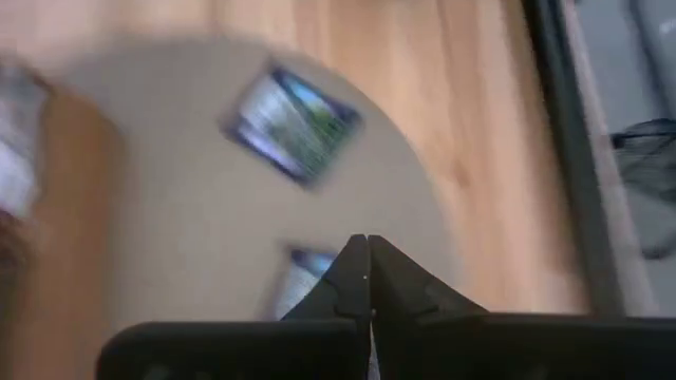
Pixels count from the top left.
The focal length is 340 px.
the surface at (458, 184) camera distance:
23.1 cm
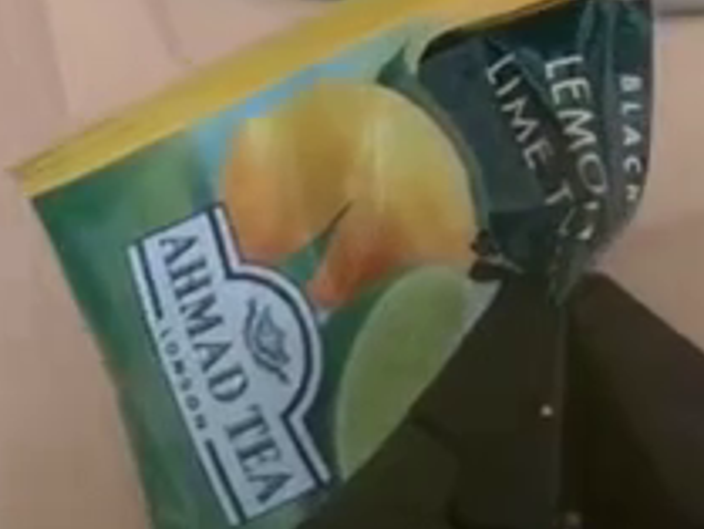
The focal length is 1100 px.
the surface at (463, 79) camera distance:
10.9 cm
